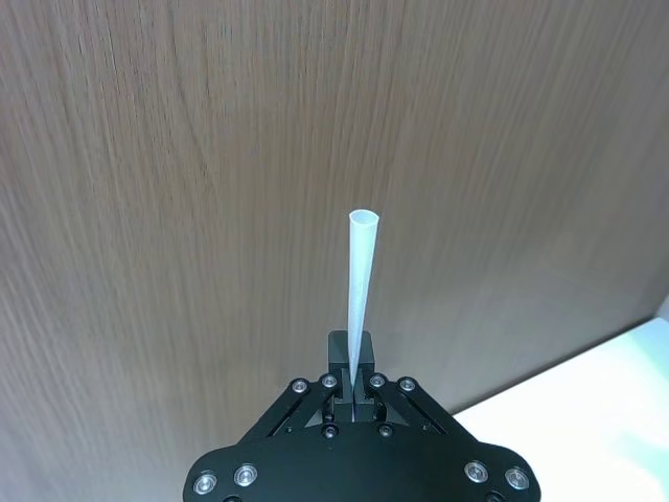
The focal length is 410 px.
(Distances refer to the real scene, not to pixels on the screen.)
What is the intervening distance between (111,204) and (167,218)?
0.075 feet

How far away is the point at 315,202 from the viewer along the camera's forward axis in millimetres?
214

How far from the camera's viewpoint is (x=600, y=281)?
0.44 metres

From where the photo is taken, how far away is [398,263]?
0.27 meters

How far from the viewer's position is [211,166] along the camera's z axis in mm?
178

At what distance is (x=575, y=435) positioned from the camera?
0.44 metres

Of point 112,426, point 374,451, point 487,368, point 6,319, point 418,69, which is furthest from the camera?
point 487,368

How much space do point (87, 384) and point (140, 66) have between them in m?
0.16

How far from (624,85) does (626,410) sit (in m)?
0.38

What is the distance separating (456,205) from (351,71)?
120mm

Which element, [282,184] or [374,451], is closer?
[374,451]

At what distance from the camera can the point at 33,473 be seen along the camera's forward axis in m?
0.22

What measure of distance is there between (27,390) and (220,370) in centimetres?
9.3

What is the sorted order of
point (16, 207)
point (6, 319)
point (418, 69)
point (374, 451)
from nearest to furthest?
point (374, 451), point (16, 207), point (6, 319), point (418, 69)

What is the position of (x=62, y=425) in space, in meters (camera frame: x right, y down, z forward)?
(-0.142, 0.088, 0.212)

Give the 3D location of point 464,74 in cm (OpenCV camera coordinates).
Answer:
(6.9, -9.6, 21.7)

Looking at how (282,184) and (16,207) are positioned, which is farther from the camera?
(282,184)

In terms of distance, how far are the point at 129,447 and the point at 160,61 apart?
21.5 cm

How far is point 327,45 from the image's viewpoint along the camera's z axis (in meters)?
0.17

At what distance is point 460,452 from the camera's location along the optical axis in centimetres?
9.9

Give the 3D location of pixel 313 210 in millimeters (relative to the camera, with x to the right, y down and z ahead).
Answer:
(-11, -24, 216)

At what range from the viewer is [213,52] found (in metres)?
0.15

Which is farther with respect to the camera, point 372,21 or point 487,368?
point 487,368
